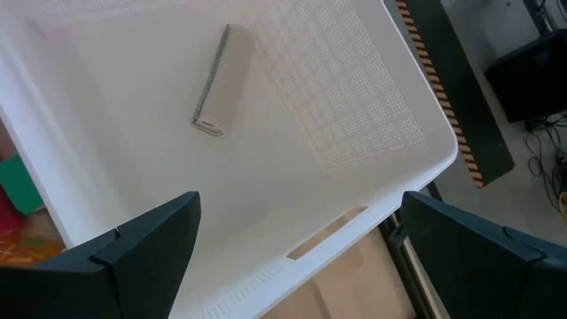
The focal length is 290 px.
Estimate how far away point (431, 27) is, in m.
2.035
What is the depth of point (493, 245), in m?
0.067
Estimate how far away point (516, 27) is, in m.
2.483
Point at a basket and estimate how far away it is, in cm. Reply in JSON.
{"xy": [339, 141], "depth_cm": 38.7}
